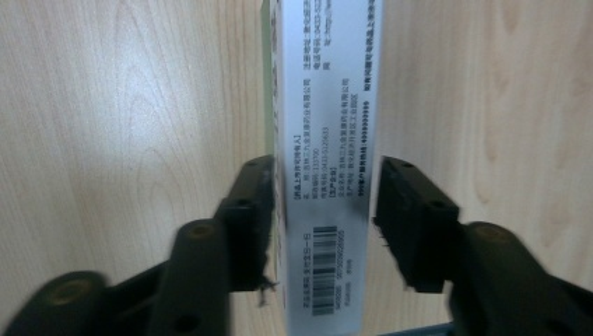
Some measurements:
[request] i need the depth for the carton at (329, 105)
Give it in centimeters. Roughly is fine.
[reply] 8 cm
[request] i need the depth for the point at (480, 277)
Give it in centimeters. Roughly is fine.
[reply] 6 cm
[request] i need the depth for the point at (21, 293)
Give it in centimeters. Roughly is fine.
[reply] 19 cm
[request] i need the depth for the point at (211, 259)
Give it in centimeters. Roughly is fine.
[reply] 6 cm
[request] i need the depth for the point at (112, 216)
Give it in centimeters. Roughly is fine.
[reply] 18 cm
